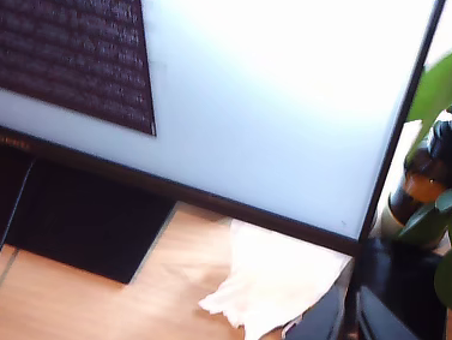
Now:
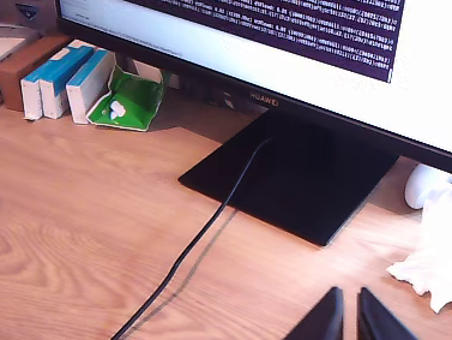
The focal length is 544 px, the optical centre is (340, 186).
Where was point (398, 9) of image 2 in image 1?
[141, 61]
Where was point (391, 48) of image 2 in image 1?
[145, 101]
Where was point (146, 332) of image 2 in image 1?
out of view
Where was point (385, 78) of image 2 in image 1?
[148, 130]
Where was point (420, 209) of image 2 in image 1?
hidden
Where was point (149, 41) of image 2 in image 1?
out of view
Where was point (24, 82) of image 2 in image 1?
out of view
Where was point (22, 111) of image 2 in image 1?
out of view
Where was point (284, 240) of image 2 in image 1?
[80, 283]
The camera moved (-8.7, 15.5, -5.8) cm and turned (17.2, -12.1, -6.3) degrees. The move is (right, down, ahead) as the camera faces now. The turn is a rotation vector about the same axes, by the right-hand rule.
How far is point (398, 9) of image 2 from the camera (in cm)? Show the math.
Match in image 1: (141, 61)
Lens distortion: small
Without the rotation = (141, 61) rotated by (-17.2, 12.1, 6.3) degrees = (272, 215)
Disparity in y = 215 - 9 = 206 px
Pixels from centre = 215 - 186 = 29 px
Depth = (focal length * move down - pixels from centre * move ahead) / disparity = (544 * 15.5 - 29 * (-5.8)) / 206 = (8432 - (-168.2)) / 206 = 8600.2 / 206 = 41.7 cm
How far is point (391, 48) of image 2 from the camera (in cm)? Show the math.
Match in image 1: (145, 101)
Lens distortion: small
Without the rotation = (145, 101) rotated by (-17.2, 12.1, 6.3) degrees = (269, 252)
Disparity in y = 252 - 48 = 204 px
Pixels from centre = 252 - 186 = 66 px
Depth = (focal length * move down - pixels from centre * move ahead) / disparity = (544 * 15.5 - 66 * (-5.8)) / 204 = (8432 - (-382.8)) / 204 = 8814.8 / 204 = 43.2 cm
